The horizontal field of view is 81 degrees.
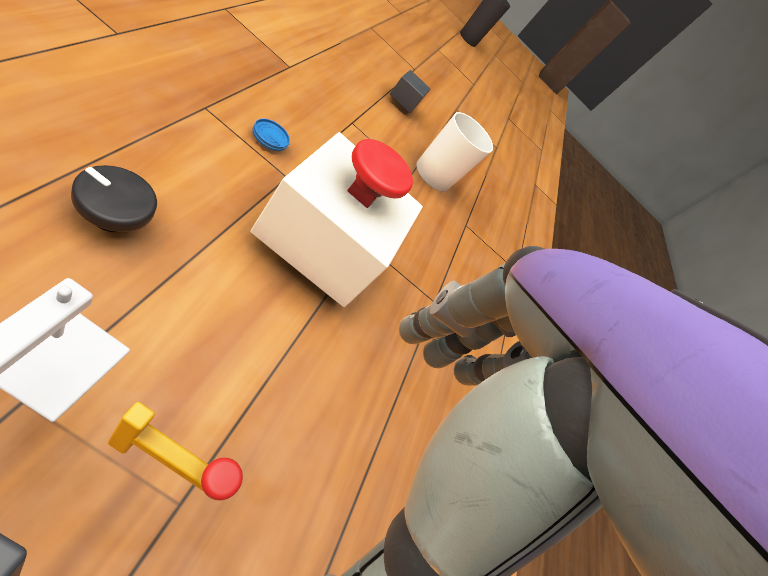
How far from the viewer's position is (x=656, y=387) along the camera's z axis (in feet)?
0.21

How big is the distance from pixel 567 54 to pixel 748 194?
11.912 ft

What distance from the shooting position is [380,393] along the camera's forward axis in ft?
1.50

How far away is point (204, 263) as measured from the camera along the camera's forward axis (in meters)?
0.41

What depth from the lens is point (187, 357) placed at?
36.2cm

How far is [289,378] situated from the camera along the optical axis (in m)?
0.41

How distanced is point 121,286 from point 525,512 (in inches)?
14.61

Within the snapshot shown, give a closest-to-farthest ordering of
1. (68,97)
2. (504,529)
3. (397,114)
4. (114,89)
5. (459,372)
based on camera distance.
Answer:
(504,529) → (459,372) → (68,97) → (114,89) → (397,114)

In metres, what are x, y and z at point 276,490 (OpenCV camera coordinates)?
(-0.084, 0.157, 0.349)

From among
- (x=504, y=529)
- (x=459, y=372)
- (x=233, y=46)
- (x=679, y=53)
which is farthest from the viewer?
(x=679, y=53)

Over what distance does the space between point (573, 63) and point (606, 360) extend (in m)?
1.71

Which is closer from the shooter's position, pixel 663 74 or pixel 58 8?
pixel 58 8

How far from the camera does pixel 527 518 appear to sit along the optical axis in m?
0.08

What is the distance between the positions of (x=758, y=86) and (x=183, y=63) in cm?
492.3

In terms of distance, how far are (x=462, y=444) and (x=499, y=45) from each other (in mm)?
1639

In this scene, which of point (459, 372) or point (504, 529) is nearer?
point (504, 529)

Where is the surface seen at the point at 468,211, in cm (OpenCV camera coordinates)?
(14.3, -13.0, 76.1)

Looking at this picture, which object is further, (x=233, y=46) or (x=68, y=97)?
(x=233, y=46)

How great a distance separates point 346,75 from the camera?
75.8 centimetres

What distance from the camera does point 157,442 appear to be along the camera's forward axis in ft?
0.81

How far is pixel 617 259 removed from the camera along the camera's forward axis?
3.41 metres

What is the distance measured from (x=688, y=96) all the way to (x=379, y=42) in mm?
4287

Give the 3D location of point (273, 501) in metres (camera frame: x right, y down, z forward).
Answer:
(-0.085, 0.163, 0.344)
